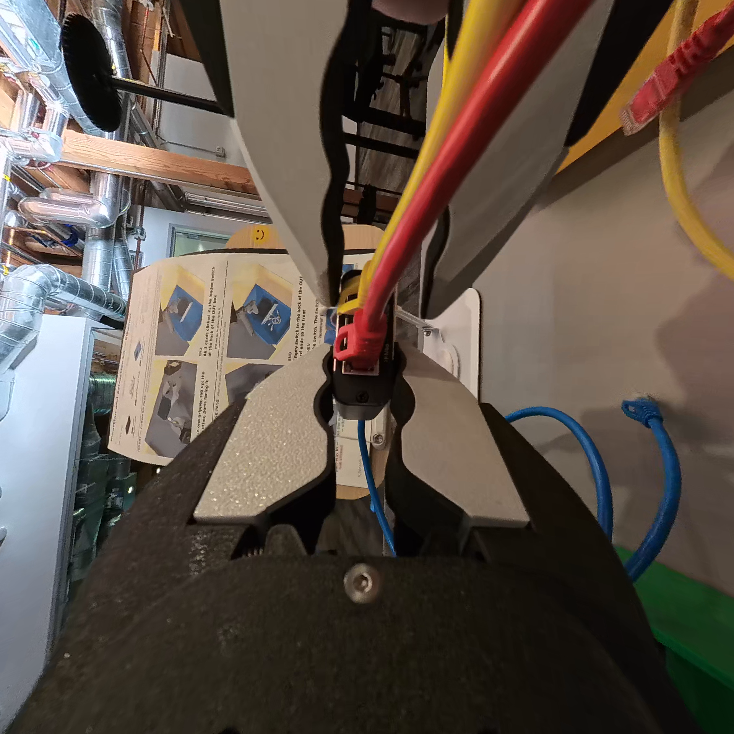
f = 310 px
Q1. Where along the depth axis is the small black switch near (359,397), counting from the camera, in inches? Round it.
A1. 4 inches

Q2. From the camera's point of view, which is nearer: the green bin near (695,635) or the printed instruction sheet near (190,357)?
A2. The green bin

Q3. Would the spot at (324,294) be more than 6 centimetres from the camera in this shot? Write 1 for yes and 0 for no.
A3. 1

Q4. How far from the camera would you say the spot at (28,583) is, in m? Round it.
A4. 2.09 metres

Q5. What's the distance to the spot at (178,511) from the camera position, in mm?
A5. 63 millimetres

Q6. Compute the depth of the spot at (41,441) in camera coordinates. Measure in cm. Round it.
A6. 216 centimetres

